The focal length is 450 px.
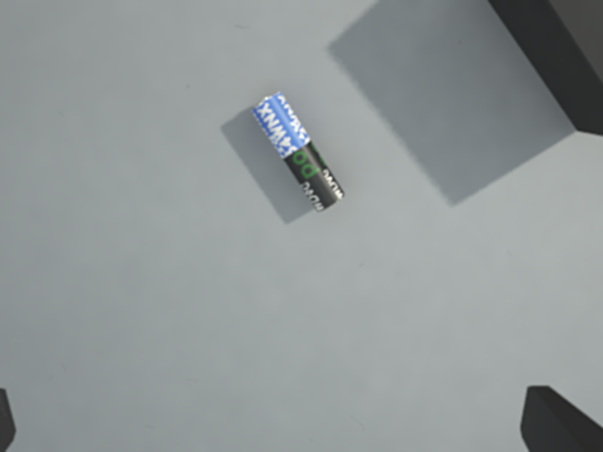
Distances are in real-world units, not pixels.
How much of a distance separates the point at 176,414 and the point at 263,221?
0.509ft

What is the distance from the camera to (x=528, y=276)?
10.41 inches

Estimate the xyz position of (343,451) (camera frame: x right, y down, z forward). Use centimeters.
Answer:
(3.0, 15.8, 31.5)

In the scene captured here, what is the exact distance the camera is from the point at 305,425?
12.23 inches

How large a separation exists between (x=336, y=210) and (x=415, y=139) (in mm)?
60

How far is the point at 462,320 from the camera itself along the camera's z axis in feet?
0.908

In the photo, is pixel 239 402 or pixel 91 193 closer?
pixel 91 193

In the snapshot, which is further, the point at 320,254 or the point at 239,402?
the point at 239,402

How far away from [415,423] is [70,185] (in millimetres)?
267

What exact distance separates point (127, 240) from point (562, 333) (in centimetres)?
27.5

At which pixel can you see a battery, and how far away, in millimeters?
(298,151), 237 millimeters

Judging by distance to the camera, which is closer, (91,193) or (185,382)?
(91,193)

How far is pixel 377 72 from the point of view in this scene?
238 mm

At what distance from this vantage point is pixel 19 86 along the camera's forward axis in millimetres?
259

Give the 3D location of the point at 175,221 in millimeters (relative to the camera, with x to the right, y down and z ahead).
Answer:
(-75, -3, 274)

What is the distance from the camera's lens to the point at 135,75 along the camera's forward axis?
0.824 ft

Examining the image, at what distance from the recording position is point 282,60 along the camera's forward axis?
0.241 metres

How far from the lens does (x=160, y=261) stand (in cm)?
28.3
